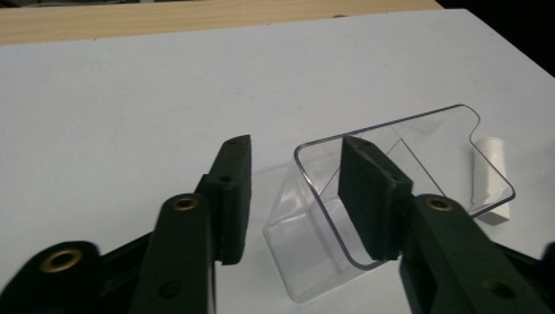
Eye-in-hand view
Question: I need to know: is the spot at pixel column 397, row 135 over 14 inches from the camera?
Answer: no

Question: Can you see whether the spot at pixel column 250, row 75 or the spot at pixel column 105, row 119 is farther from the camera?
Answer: the spot at pixel column 250, row 75

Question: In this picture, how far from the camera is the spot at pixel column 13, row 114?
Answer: 9.0 inches

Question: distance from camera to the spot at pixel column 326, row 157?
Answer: 6.0 inches

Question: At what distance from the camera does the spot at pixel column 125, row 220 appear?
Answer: 7.9 inches

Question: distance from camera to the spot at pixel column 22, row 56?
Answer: 10.3 inches

